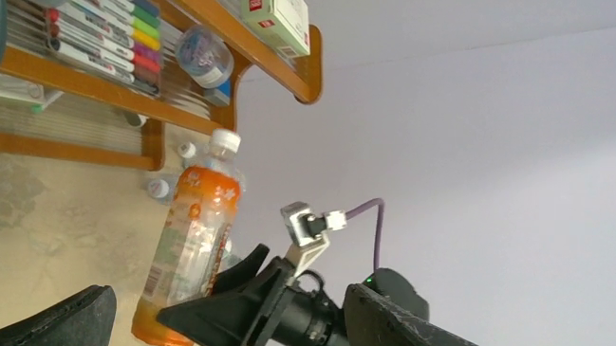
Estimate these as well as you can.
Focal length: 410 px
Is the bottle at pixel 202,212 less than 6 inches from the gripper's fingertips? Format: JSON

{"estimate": false}

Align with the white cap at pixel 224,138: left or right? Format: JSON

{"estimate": "left"}

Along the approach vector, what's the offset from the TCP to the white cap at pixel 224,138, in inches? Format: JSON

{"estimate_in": 8.8}

